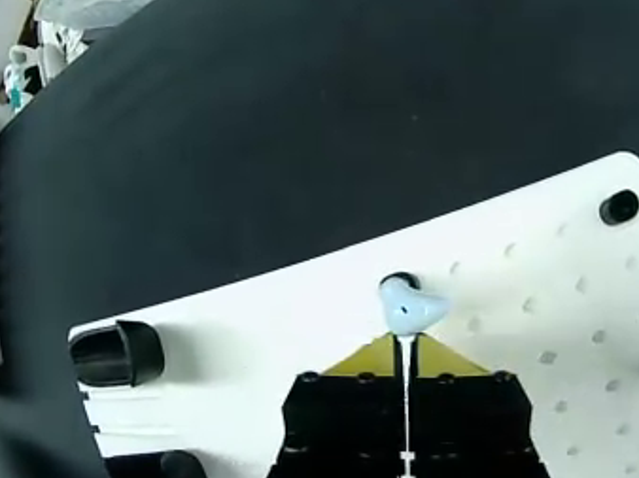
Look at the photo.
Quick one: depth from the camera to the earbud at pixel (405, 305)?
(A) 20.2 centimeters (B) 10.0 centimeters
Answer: (B)
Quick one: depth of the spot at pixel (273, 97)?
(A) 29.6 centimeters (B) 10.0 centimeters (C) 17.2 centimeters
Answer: (C)
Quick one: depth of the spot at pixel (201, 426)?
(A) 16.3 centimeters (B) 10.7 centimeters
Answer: (A)
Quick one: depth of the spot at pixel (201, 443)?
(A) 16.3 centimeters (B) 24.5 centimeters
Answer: (A)
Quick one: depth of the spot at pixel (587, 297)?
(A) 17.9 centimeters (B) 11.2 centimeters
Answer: (B)
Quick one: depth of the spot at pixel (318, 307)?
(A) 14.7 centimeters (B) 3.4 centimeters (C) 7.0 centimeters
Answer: (A)
